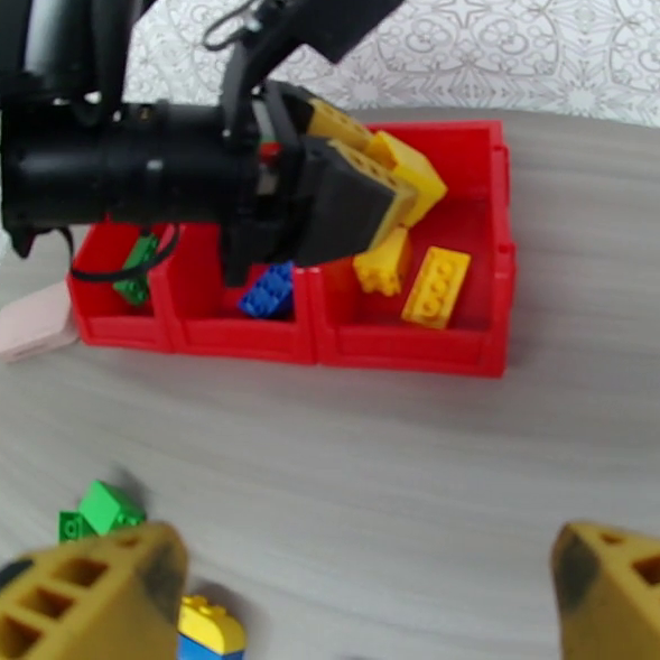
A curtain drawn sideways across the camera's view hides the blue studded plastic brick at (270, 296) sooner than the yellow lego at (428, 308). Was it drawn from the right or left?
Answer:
left
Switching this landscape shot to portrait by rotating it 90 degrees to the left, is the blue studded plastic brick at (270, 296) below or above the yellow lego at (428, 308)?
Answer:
below
